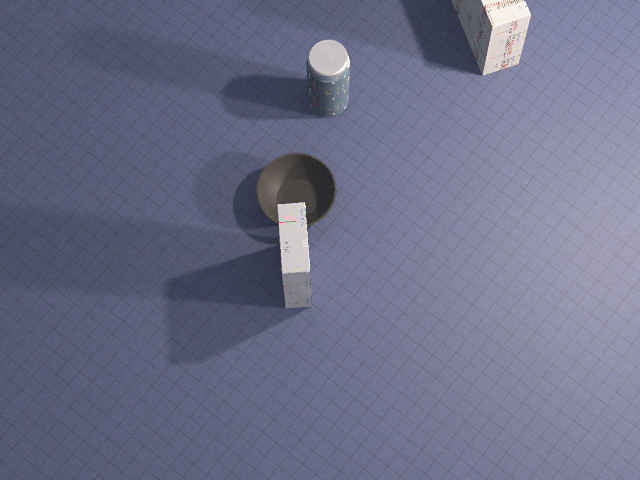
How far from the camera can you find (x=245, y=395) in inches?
88.53

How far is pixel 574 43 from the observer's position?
95.25 inches

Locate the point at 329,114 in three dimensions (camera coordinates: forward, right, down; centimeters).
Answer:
(237.0, 1.4, -19.0)

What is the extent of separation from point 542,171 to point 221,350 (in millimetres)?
551

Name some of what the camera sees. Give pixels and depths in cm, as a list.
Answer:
- bowl (297,186): 234.5 cm
- box (294,255): 213.5 cm

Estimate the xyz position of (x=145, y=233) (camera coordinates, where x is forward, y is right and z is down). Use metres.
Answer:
(2.329, -0.259, -0.010)

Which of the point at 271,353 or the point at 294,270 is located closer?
the point at 294,270

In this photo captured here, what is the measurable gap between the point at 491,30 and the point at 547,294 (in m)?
0.393

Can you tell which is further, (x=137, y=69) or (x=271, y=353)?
(x=137, y=69)

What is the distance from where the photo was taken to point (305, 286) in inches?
86.29

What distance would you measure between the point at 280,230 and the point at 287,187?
209 mm

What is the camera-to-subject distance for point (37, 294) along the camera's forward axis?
2.300 m

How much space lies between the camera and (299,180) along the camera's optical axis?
7.703ft

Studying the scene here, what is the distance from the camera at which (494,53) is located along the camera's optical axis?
7.670ft

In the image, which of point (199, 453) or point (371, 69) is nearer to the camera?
point (199, 453)

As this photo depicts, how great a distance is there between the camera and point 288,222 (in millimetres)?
2150

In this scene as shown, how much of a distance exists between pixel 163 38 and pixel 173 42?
0.056ft

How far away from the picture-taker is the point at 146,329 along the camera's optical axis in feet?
7.485
